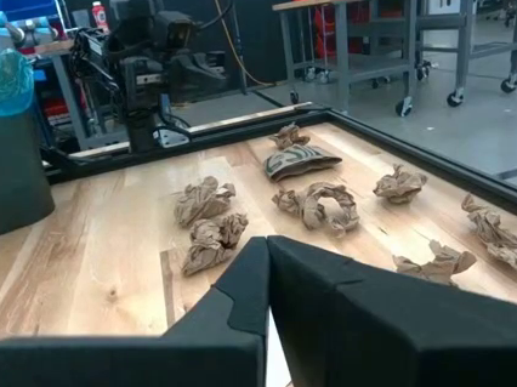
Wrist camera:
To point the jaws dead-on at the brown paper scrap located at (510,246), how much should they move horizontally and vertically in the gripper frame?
The sideways and vertical offset from the gripper's axis to the brown paper scrap located at (510,246) is 239 mm right and 116 mm down.
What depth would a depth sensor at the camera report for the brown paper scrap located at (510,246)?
The brown paper scrap located at (510,246) has a depth from the camera of 343 mm.
